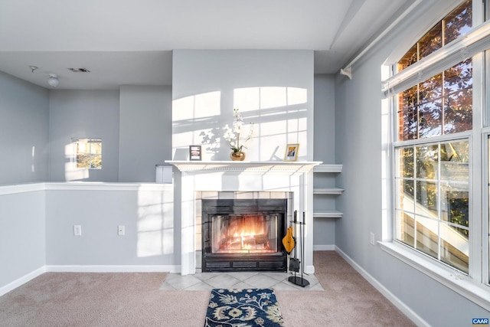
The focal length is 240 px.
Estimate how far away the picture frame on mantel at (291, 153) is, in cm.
278.7
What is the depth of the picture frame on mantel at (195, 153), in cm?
278.3
